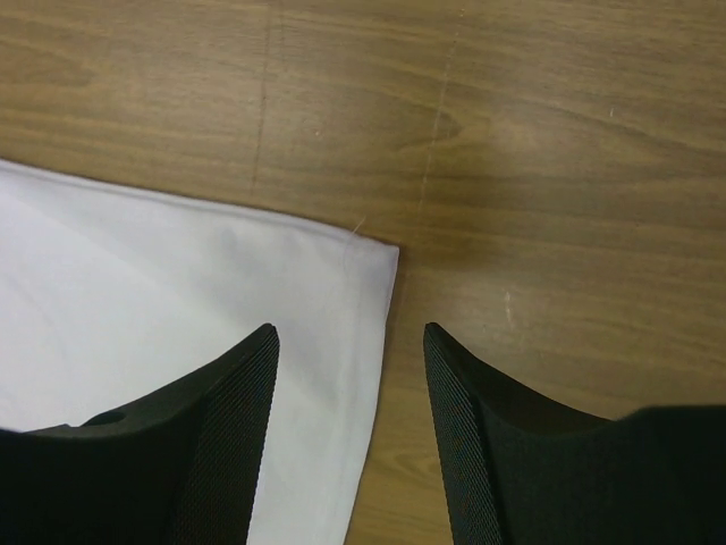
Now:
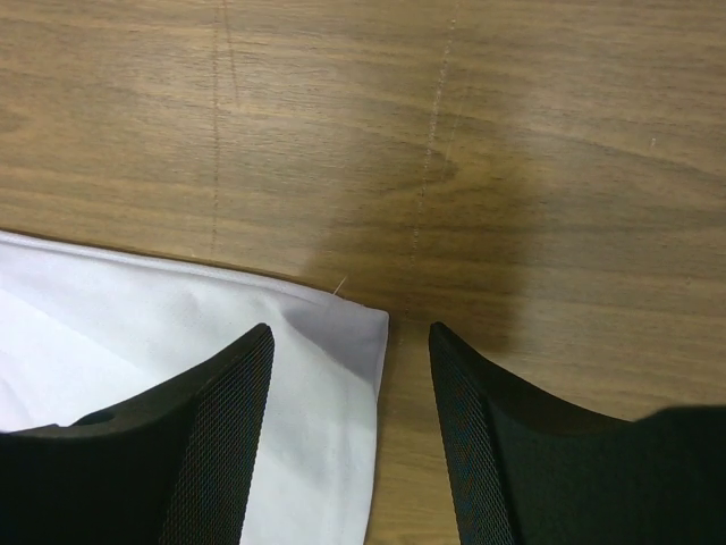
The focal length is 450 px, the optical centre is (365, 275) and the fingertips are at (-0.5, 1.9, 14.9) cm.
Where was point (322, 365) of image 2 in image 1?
[339, 294]
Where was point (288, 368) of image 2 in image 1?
[310, 297]
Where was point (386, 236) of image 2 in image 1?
[399, 183]
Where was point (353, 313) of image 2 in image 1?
[369, 248]
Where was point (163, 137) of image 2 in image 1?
[217, 96]
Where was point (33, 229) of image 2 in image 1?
[91, 173]
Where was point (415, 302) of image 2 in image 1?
[422, 239]
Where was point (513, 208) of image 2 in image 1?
[503, 161]
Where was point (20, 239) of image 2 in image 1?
[80, 180]
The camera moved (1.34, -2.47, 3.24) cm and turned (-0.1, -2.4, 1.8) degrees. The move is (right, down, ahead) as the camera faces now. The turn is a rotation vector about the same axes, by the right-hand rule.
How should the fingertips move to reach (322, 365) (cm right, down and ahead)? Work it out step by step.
Match in image 1: (339, 294)
Lens distortion: small
Corrected for the turn = (339, 294) rotated by (0.1, 2.4, -1.8) degrees = (358, 294)
Disparity in y = 294 − 365 = -71 px
Pixels from centre = 294 − 275 = 19 px
Depth = (focal length × move down − pixels from centre × move ahead) / disparity = (450 × (-2.47) − 19 × 3.24) / (-71) = (-1111.5 − 61.56) / (-71) = -1173.06 / (-71) = 16.5 cm
Right of the camera = (x − centre x) × depth / focal length = (322 − 365) × 16.5 / 450 = -1.6 cm
Down from the camera = (y − centre y) × depth / focal length = (365 − 275) × 16.5 / 450 = 3.3 cm
Offset = (right, down, depth) − fingertips = (-1.6, 3.3, 16.5) − (-0.5, 1.9, 14.9) = (-1.1, 1.4, 1.6) cm
Is that point where the fingertips would close? no
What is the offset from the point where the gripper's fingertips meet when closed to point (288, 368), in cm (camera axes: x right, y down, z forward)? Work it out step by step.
Match in image 1: (310, 297)
Lens distortion: small
Corrected for the turn = (310, 297) rotated by (0.1, 2.4, -1.8) degrees = (330, 298)
Disparity in y = 298 − 368 = -70 px
Pixels from centre = 298 − 275 = 23 px
Depth = (focal length × move down − pixels from centre × move ahead) / disparity = (450 × (-2.47) − 23 × 3.24) / (-70) = (-1111.5 − 74.52) / (-70) = -1186.02 / (-70) = 16.9 cm
Right of the camera = (x − centre x) × depth / focal length = (288 − 365) × 16.9 / 450 = -2.9 cm
Down from the camera = (y − centre y) × depth / focal length = (368 − 275) × 16.9 / 450 = 3.5 cm
Offset = (right, down, depth) − fingertips = (-2.9, 3.5, 16.9) − (-0.5, 1.9, 14.9) = (-2.4, 1.6, 2.0) cm
Is that point where the fingertips would close? no
